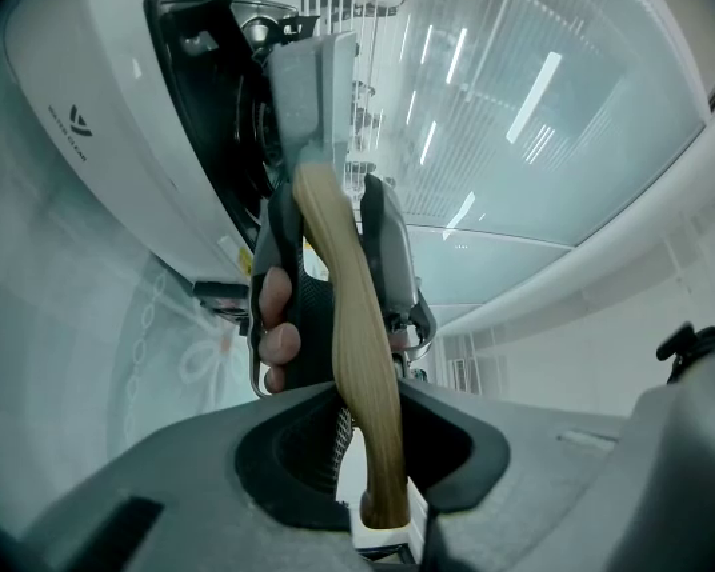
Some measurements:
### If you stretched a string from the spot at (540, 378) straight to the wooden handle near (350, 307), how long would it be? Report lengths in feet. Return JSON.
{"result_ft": 10.0}

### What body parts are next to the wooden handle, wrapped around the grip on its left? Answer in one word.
Fingers

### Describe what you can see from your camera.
A tool with a wooden handle and a broad grey head is held up close to the camera, between the gripper's jaws. A person's fingers are visible on the left of the gripper. Behind it are a white appliance with a black section, a rack, and a glossy pale surface reflecting bright lights.

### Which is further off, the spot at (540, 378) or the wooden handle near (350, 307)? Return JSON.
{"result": "spot at (540, 378)"}

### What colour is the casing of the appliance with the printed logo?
The casing is white.

